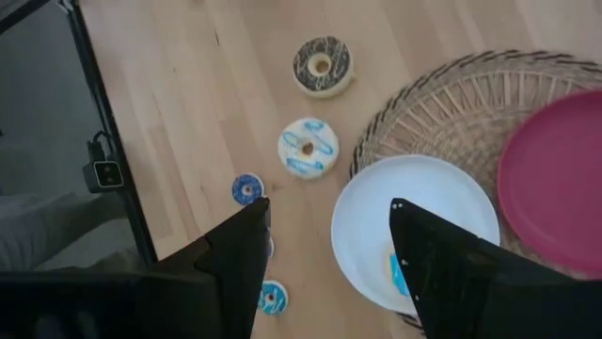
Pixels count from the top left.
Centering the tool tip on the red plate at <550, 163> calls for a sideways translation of 278 millimetres to the right.
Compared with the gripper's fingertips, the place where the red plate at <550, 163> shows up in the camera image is higher.
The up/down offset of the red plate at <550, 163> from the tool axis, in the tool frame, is 61 millimetres down.
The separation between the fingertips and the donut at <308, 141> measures 307 millimetres.
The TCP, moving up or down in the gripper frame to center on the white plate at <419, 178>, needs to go 88 millimetres down.
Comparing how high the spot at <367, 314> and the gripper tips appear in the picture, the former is lower.
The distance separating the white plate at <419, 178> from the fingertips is 300 millimetres.
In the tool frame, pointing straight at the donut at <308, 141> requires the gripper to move down.
